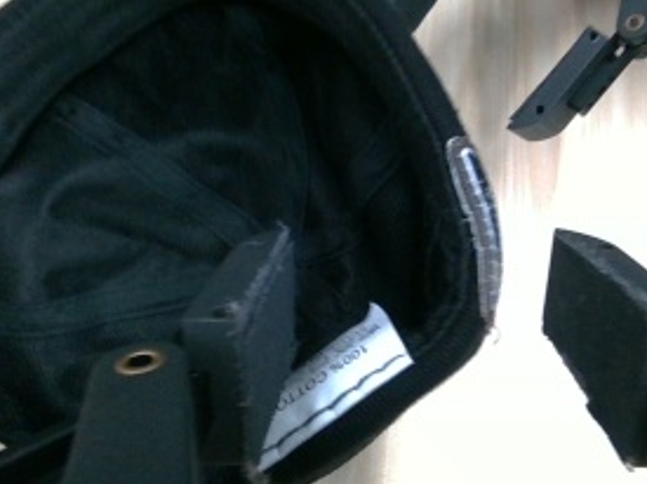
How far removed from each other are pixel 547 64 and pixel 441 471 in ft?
0.62

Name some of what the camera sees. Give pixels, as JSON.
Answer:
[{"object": "white label", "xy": [342, 381]}, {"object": "clear strip", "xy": [476, 222]}]

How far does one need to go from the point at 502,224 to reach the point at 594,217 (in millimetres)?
40

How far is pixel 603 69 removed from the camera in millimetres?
158

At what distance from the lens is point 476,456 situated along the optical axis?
18.1 cm

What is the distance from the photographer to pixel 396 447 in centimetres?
18.6

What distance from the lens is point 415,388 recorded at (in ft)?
0.34

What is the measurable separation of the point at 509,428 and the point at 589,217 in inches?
3.74

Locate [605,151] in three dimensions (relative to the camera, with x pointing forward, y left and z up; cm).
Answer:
(21.7, -12.7, 4.1)

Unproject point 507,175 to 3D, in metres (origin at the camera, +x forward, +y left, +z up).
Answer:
(0.218, -0.081, 0.030)

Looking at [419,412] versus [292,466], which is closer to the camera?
[292,466]

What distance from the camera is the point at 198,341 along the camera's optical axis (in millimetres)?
73

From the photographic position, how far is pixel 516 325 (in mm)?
196

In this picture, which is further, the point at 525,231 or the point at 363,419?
the point at 525,231

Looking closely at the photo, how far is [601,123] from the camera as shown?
22.2 cm

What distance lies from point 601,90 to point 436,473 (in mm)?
146

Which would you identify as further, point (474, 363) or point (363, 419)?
point (474, 363)

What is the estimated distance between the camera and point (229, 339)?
0.07 meters
